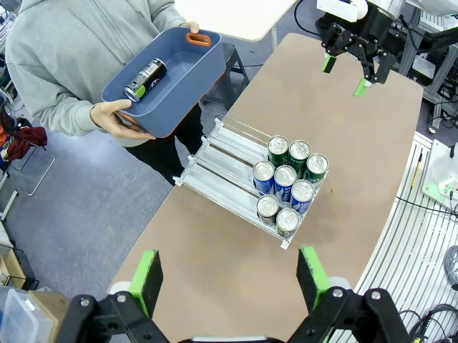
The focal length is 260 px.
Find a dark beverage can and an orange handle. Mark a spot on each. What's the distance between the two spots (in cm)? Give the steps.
Dark beverage can: pixel (268, 205), depth: about 57.5 cm
Orange handle: pixel (195, 38), depth: about 61.0 cm
Gap across the image: about 46.2 cm
Depth gap = 61.0 - 57.5 = 3.5 cm
Distance = sqrt(gap across the image^2 + depth gap^2) = sqrt(46.2^2 + 3.5^2) = 46.3 cm
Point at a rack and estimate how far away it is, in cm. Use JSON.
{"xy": [218, 171], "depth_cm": 75.8}
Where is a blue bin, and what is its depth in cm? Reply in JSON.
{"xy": [156, 112], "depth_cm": 49.9}
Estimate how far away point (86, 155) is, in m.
2.034
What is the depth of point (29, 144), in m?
1.813
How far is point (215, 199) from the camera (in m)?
0.728
